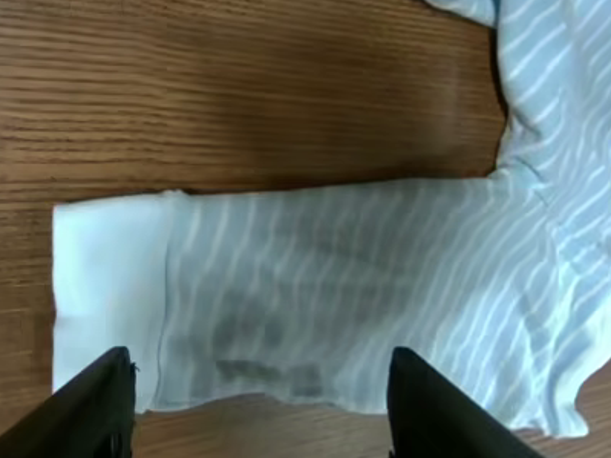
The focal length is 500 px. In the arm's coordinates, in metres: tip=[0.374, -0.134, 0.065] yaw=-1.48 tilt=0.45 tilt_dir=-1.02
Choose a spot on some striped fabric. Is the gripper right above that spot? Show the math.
Striped fabric: pixel (259, 293)
Where the gripper would land: (169, 240)
Offset right in the image ≈ 0.033 m
Offset up in the image ≈ -0.026 m
Image right, in the arm's axes = (cos(yaw), sin(yaw)) = (cos(-1.48), sin(-1.48)) = (0.091, -0.996)
Image up, in the arm's axes = (-sin(yaw), cos(yaw)) = (0.996, 0.091)
Move = offset right × image right + offset up × image up = 0.033 × (0.091, -0.996) + (-0.026) × (0.996, 0.091) = (-0.023, -0.035) m
Goal = tip + move = (0.374, -0.134) + (-0.023, -0.035) = (0.351, -0.169) m
Length of the move = √((-0.023)² + (-0.035)²) = 0.042 m
Lined up (within 0.02 m)? 0.042 ≥ 0.02, so no
